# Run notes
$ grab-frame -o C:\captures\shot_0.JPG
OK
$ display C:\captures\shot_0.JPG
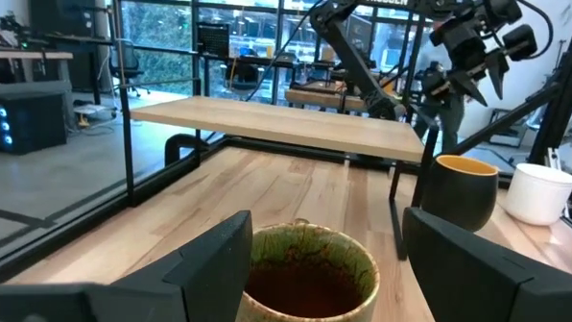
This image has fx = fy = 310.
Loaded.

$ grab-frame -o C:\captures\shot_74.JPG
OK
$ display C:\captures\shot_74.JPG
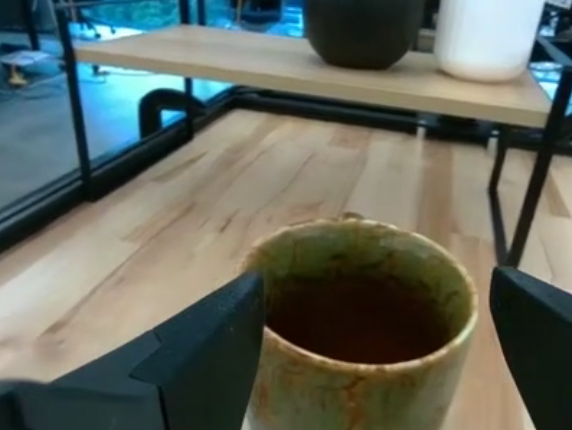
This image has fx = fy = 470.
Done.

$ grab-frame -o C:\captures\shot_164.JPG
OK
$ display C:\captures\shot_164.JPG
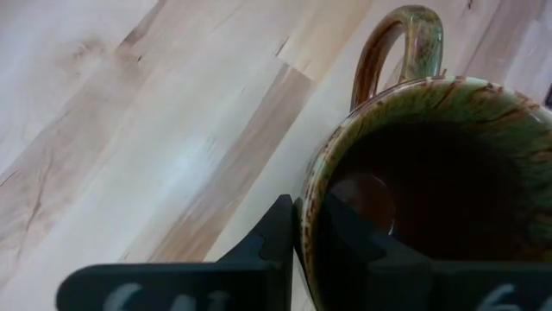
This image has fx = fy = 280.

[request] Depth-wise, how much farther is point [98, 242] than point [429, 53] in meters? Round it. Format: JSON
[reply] {"estimate_m": 0.07}
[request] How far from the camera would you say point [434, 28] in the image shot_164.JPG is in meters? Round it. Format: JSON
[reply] {"estimate_m": 0.10}
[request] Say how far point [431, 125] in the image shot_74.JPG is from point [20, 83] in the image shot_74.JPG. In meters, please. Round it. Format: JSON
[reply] {"estimate_m": 3.60}
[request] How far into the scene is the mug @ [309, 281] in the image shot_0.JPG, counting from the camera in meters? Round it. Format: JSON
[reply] {"estimate_m": 0.25}
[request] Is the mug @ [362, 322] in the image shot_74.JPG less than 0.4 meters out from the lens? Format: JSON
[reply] {"estimate": true}
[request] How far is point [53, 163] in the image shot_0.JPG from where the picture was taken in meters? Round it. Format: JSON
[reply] {"estimate_m": 2.59}
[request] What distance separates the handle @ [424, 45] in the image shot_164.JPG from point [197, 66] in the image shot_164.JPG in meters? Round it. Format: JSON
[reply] {"estimate_m": 0.15}
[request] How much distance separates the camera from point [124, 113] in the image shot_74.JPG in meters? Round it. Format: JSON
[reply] {"estimate_m": 3.18}
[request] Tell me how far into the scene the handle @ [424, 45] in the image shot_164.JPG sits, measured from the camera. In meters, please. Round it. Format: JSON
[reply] {"estimate_m": 0.10}
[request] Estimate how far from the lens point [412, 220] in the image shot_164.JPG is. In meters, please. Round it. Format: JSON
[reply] {"estimate_m": 0.15}
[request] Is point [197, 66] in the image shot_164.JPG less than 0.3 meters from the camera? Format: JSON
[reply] {"estimate": true}
